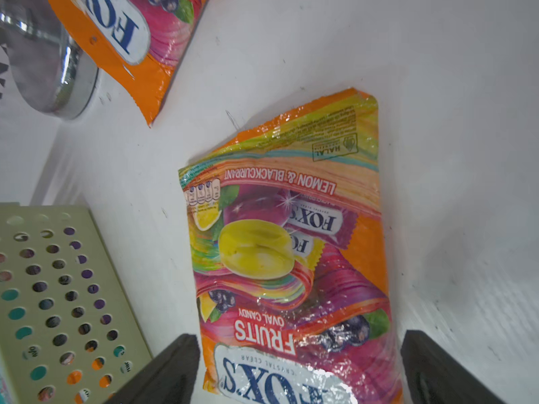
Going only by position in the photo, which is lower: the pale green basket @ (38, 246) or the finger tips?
the finger tips
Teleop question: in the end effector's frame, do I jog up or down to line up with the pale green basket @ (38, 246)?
down
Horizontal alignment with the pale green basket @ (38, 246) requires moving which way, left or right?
left
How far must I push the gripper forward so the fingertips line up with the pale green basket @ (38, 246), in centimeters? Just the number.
9
